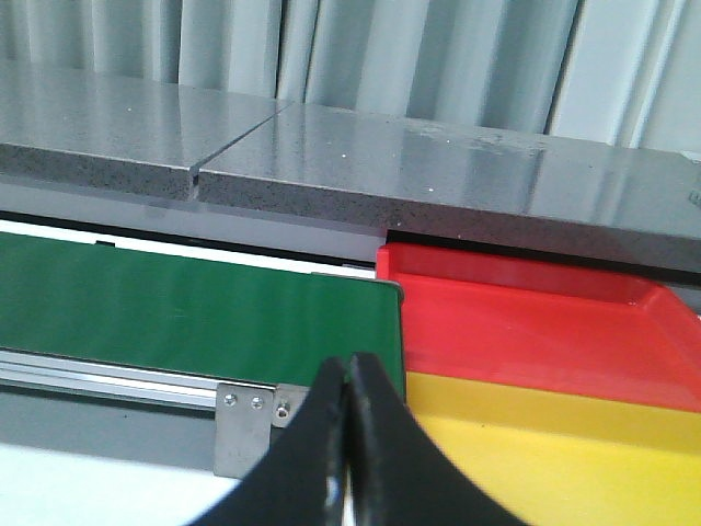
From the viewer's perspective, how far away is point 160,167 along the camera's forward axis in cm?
60.0

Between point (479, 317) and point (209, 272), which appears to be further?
point (479, 317)

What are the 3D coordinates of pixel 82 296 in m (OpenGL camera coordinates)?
(-0.182, -0.032, -0.375)

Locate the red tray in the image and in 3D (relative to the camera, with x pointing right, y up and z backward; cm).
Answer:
(526, 318), at (18.6, -7.1, -56.1)

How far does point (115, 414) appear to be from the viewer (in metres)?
0.368

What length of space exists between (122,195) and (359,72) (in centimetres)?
73.9

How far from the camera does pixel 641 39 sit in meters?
1.085

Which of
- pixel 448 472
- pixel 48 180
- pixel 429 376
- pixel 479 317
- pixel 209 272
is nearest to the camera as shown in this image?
pixel 448 472

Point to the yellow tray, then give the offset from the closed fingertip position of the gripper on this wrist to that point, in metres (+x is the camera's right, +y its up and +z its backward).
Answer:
(558, 439), offset (0.150, -0.106, -0.278)

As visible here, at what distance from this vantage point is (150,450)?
1.131ft

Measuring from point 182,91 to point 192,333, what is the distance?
2.866ft

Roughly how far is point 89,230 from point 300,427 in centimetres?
64.5

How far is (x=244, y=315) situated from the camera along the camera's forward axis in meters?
0.377

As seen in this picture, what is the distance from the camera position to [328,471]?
2.85 inches

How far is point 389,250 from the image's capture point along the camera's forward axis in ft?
2.009

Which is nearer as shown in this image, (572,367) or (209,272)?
(209,272)

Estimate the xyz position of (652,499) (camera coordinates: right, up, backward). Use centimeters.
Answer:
(19.8, -16.1, -35.2)

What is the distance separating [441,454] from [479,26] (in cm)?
120.9

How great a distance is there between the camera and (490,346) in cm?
50.3
